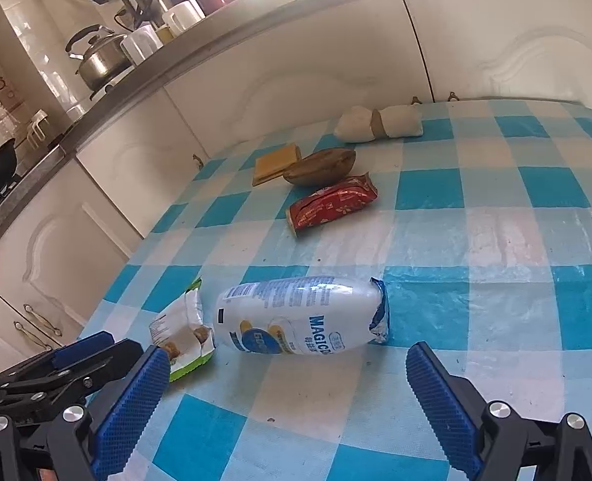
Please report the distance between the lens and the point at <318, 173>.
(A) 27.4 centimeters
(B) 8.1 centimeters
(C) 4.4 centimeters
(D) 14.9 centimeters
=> (A) 27.4 centimeters
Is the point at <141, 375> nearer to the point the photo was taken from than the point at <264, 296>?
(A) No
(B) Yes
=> (B) Yes
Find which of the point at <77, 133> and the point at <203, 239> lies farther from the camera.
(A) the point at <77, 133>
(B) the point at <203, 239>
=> (A) the point at <77, 133>
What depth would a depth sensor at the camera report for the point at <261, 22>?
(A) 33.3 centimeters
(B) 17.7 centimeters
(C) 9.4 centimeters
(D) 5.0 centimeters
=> (A) 33.3 centimeters
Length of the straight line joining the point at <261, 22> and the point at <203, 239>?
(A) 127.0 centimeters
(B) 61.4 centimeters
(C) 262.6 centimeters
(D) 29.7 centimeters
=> (D) 29.7 centimeters
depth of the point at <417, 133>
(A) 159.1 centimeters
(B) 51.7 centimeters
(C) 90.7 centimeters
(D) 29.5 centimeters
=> (D) 29.5 centimeters
